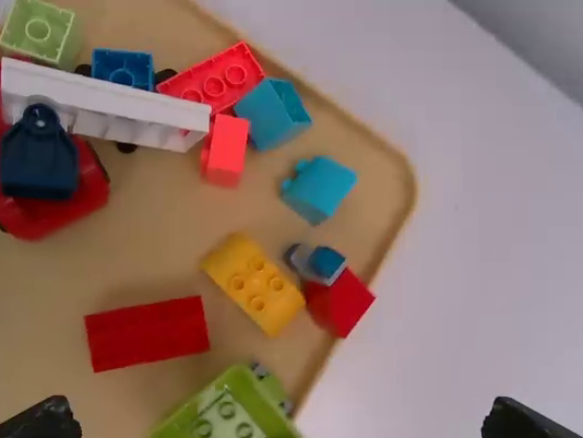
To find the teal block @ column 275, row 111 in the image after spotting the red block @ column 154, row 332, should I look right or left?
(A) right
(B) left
A
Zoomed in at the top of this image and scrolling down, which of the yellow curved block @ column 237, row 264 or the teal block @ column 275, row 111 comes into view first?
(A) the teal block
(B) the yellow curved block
A
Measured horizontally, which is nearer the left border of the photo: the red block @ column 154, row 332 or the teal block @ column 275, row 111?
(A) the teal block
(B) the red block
B
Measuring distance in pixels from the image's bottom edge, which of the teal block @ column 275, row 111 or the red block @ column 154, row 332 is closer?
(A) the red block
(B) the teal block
A
